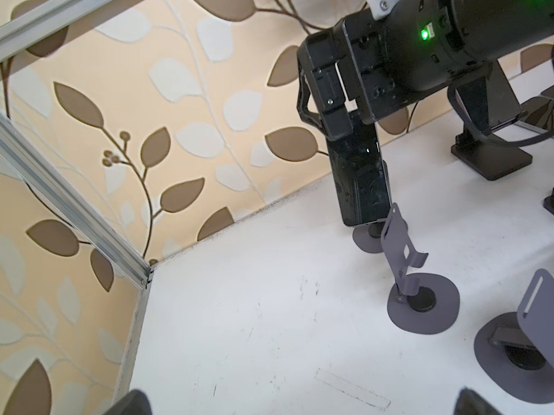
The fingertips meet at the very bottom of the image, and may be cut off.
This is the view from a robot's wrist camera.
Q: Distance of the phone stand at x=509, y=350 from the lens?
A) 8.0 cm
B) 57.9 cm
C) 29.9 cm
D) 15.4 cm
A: C) 29.9 cm
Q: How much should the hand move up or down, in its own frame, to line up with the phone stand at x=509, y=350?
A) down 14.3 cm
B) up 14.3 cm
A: A) down 14.3 cm
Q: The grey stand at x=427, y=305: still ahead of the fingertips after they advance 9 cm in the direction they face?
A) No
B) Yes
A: B) Yes
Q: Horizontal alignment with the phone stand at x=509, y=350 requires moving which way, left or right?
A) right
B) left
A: A) right
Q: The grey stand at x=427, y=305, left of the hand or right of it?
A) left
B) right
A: B) right
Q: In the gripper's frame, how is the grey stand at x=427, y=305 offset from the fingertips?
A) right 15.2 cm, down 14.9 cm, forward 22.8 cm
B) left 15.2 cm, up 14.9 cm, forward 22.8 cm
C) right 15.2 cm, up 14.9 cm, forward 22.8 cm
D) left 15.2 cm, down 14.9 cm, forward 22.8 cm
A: A) right 15.2 cm, down 14.9 cm, forward 22.8 cm
